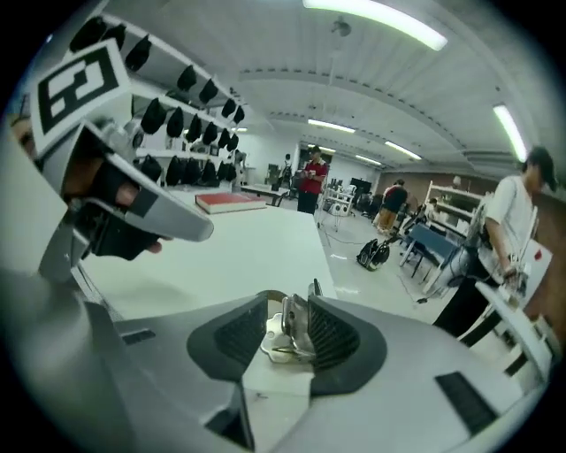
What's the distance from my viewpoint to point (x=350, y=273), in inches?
Its depth is about 60.3 in.
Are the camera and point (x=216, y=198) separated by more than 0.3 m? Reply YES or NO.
YES.
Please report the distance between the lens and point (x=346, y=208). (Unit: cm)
Maybe 437.4 cm.
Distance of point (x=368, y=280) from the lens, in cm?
Around 145.0 cm.
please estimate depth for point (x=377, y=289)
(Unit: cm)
It's roughly 130.1 cm from the lens.
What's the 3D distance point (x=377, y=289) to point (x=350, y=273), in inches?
Just about 14.6 in.
